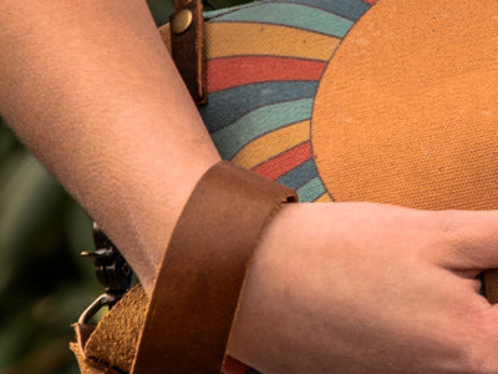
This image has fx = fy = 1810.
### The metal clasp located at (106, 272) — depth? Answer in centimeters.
63.8 centimeters.

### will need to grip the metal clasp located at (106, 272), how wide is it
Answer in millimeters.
13 millimeters.

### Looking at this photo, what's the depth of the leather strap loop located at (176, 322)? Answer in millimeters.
562 millimeters.

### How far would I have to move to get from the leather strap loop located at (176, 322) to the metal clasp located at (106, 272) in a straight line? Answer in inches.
3.3 inches.

